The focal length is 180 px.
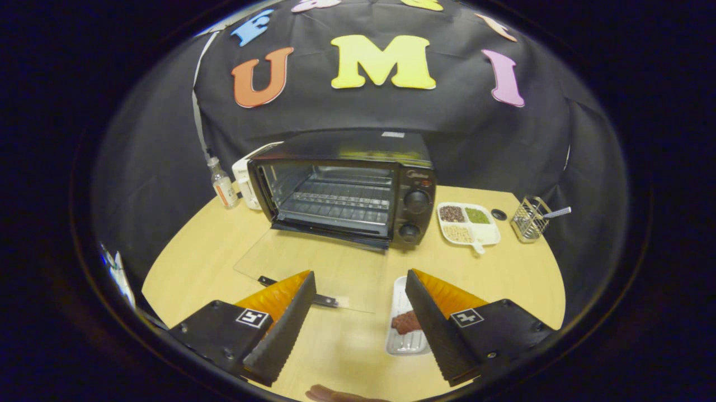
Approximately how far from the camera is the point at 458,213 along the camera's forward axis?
417 millimetres

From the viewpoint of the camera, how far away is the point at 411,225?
296 millimetres

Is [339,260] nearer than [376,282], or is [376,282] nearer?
[376,282]

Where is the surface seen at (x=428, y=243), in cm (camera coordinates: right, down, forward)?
(14.0, 9.7, 36.0)

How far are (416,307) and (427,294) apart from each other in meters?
0.022

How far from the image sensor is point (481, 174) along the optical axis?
0.599 meters

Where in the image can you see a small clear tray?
[401, 340]

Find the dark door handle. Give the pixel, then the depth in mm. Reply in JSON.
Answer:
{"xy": [324, 300], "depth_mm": 225}

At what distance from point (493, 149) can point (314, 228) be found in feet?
2.269

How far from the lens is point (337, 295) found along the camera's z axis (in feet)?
0.872

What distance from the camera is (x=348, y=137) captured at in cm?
38.5

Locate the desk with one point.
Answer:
(190, 268)

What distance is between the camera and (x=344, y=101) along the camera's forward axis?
0.524 m

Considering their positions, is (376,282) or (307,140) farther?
(307,140)

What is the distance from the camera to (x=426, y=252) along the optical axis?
13.31 inches

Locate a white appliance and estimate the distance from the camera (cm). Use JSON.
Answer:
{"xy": [246, 181], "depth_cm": 39.4}

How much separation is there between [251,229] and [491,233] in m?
0.611

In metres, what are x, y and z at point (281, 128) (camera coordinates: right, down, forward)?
(-0.323, -0.340, 0.597)

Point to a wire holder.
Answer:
(528, 219)

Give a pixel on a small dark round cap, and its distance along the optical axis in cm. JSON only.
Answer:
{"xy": [499, 214], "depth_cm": 41.6}

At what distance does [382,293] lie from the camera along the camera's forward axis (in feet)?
0.874

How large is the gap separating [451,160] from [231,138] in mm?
969
